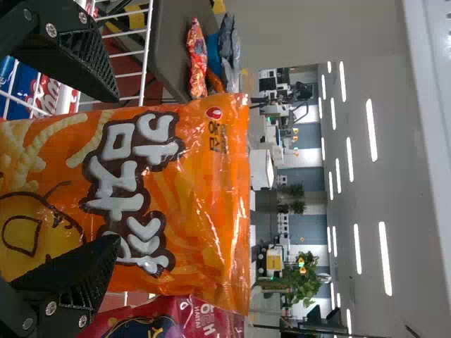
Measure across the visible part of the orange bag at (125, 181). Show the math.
Real size ~ 13.5 cm
Edge pixels: (125, 108), (125, 290)
Size in the image = 290 - 108 = 182 px
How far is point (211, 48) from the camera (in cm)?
134.4
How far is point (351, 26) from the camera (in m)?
1.718
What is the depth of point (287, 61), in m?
2.044
